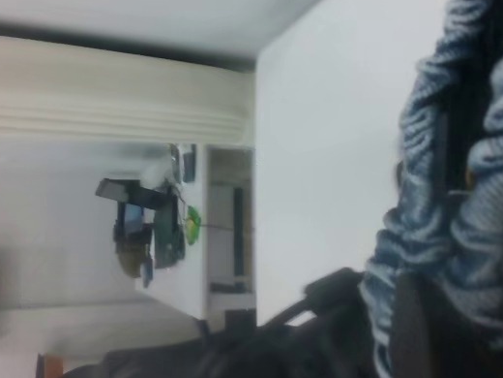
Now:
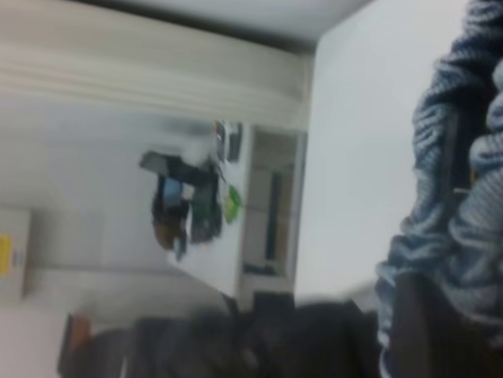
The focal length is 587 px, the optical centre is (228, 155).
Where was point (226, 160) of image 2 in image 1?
[183, 181]
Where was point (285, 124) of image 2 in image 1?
[234, 141]
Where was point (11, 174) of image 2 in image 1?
out of view
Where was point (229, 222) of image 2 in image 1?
[191, 243]
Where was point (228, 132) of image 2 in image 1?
[182, 153]
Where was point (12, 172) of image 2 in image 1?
out of view
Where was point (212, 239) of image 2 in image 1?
[176, 262]
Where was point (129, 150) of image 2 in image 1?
[86, 180]
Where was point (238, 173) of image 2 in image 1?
[196, 193]
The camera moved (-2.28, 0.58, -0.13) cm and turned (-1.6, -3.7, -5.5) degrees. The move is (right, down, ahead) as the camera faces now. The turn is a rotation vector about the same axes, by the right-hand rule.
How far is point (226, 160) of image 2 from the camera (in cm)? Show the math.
In image 1: (183, 181)
Lens distortion: small
Corrected for the turn = (183, 181) rotated by (1.6, 3.7, 5.5) degrees = (219, 162)
Parallax in x = 219 − 226 = -7 px, too small to triangulate
Depth ≈ 190.6 cm
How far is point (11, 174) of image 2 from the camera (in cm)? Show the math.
In image 1: out of view, so can't triangulate
Depth ≈ 313.1 cm
